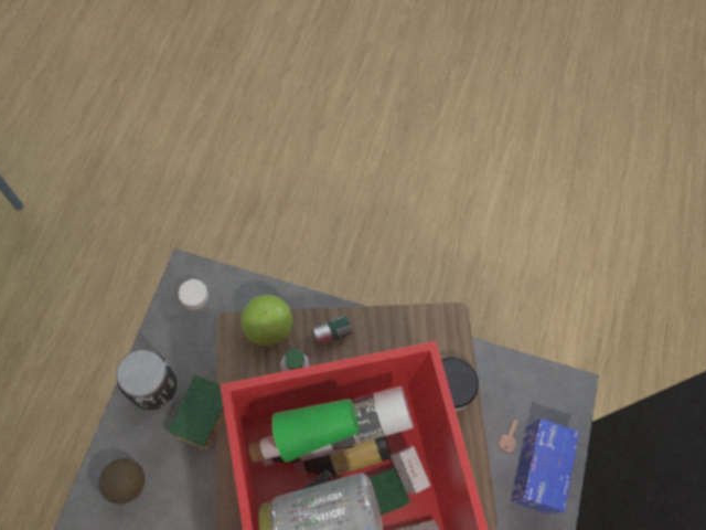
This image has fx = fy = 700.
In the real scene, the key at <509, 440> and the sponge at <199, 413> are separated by 50.3cm, point to point.
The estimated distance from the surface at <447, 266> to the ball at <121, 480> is 130.2cm.
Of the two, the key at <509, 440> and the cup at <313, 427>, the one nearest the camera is the cup.
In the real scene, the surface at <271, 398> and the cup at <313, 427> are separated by 13.3cm, point to point.
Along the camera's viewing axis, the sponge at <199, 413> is 110.6cm out.
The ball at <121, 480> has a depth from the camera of 102.7cm.
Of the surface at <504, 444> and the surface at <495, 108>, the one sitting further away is the surface at <495, 108>.
